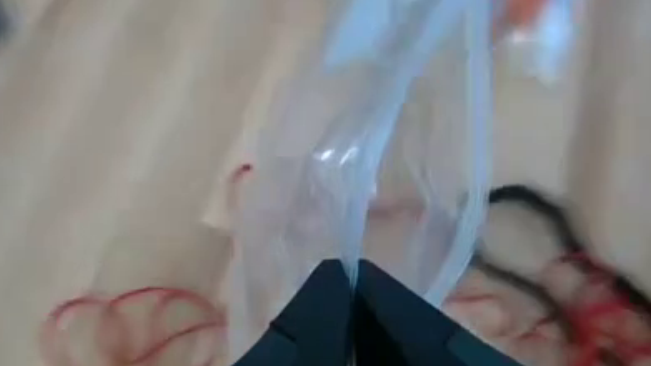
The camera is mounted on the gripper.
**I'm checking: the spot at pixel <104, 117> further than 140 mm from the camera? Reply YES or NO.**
YES

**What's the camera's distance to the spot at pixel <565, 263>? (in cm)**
28.4 cm

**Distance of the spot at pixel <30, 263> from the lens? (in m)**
0.252 m

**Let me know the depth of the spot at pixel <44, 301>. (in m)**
0.247 m

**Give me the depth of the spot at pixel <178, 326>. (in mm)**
251 mm

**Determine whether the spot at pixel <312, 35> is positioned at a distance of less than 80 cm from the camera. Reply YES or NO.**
YES

